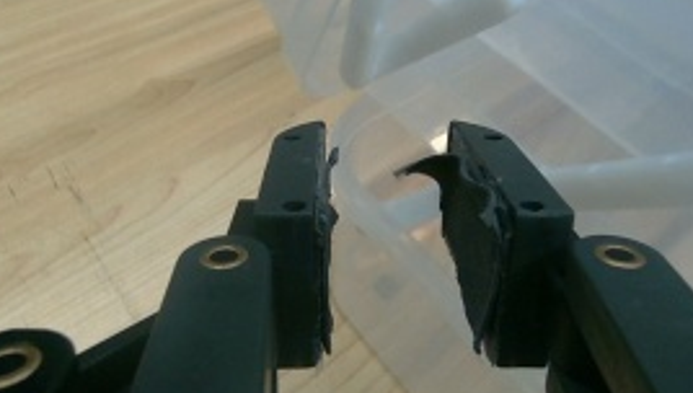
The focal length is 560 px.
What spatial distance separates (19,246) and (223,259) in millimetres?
246

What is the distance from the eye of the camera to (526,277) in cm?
8.3

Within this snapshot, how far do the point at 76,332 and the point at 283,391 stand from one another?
9.8cm

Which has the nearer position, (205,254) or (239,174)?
(205,254)

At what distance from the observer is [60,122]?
1.061 feet

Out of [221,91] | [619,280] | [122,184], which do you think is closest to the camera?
[619,280]

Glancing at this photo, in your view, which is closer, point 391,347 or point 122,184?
point 391,347

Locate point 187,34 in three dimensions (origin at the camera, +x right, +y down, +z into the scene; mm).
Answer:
(-108, -110, 376)

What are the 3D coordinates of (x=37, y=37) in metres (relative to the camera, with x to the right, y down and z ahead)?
(-0.203, -0.105, 0.363)

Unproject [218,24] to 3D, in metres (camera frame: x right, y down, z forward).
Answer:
(-0.089, -0.119, 0.385)

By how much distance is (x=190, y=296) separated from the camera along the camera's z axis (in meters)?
0.07

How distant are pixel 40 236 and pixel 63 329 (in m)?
0.05

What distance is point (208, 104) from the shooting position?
34.1cm

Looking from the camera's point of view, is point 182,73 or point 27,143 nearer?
point 27,143

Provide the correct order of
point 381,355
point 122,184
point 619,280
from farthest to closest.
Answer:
point 122,184
point 381,355
point 619,280

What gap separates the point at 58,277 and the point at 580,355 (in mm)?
258

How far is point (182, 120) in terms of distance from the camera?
1.088 ft

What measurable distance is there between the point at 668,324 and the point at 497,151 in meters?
0.04

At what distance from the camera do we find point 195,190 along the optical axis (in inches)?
11.97

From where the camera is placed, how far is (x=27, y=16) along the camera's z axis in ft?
1.23

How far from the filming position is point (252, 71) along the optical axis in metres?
0.36

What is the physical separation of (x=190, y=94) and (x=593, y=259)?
1.013 ft

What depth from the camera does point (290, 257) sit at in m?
0.08
